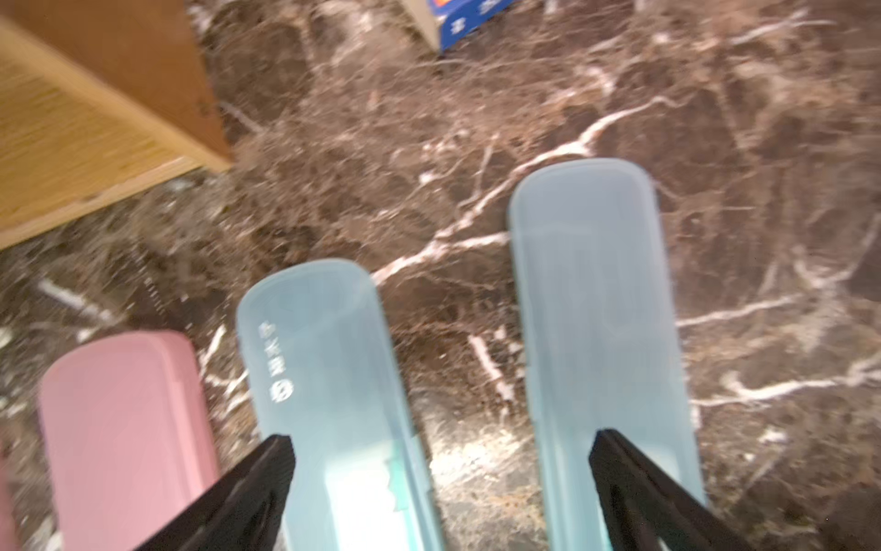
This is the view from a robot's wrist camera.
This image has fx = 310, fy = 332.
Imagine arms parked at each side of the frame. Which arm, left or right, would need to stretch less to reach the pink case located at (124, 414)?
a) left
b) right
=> a)
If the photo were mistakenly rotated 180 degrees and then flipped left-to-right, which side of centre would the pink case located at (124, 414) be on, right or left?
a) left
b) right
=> a)
